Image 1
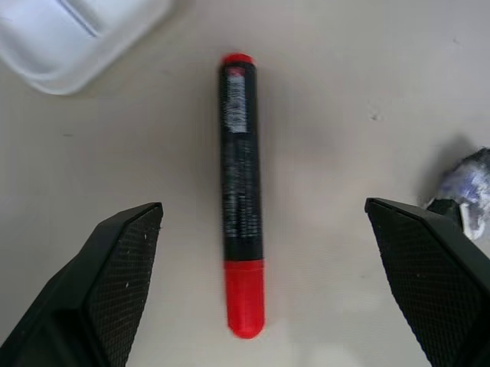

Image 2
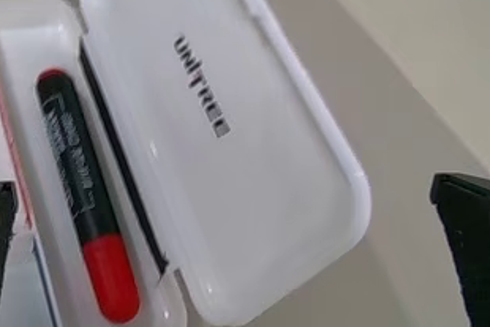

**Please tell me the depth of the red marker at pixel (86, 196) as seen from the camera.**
25.1 centimetres.

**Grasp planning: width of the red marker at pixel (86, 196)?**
1.7 centimetres.

